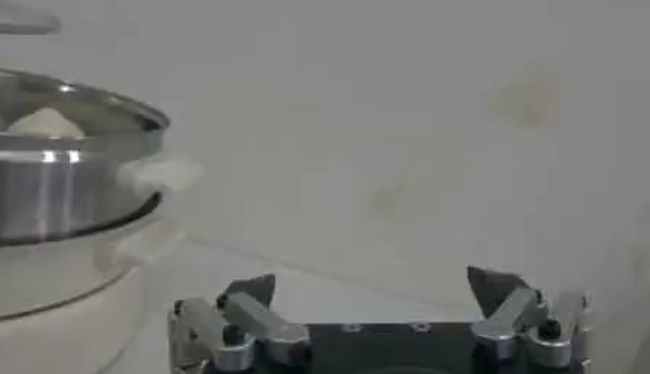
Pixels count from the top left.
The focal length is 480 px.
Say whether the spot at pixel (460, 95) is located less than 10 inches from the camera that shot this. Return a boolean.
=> False
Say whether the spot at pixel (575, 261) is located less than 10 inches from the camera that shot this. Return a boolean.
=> False
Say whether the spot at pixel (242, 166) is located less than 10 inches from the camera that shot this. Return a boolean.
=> False
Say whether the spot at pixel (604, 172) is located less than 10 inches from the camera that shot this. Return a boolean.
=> False
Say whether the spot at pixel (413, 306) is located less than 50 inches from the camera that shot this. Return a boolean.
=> True
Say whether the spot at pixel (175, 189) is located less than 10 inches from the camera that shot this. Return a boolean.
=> False
